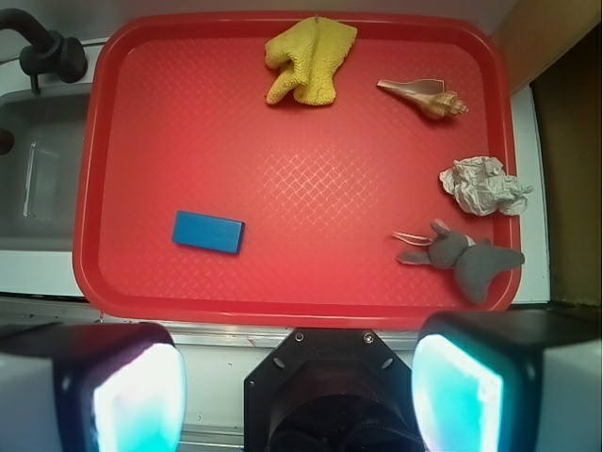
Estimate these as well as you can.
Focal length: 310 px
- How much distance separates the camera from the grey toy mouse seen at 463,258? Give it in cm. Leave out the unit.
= 27.2
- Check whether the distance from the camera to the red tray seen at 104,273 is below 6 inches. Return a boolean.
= False
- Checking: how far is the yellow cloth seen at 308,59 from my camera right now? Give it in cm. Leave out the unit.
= 30.1
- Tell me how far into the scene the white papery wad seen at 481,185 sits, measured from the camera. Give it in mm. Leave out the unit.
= 280
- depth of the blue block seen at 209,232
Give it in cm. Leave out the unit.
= 30.2
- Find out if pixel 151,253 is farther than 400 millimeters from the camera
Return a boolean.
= False
